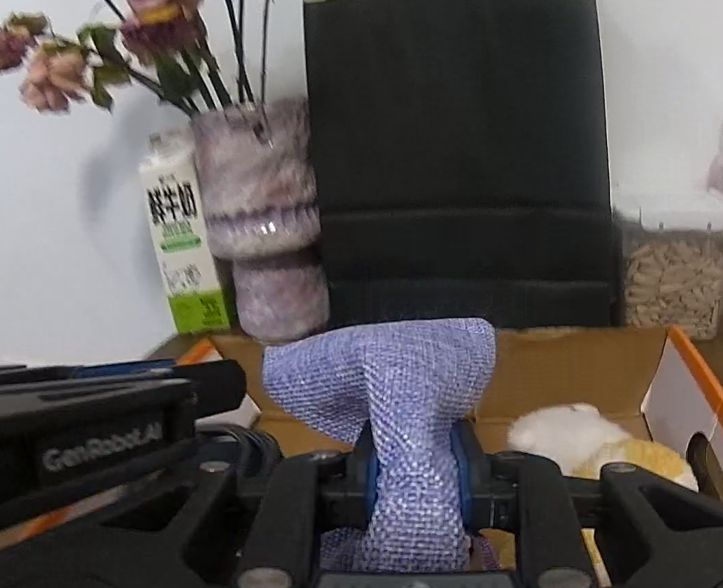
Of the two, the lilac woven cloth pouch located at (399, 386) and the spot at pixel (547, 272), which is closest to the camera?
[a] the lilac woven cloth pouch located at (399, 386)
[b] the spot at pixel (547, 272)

a

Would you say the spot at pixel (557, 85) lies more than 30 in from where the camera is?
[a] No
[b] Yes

a

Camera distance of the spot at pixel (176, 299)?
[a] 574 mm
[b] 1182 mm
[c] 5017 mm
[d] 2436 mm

a

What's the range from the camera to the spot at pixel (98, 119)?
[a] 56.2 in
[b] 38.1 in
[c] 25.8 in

c

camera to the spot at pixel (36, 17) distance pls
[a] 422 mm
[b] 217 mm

a

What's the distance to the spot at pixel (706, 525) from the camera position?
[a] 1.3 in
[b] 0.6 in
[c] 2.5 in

c

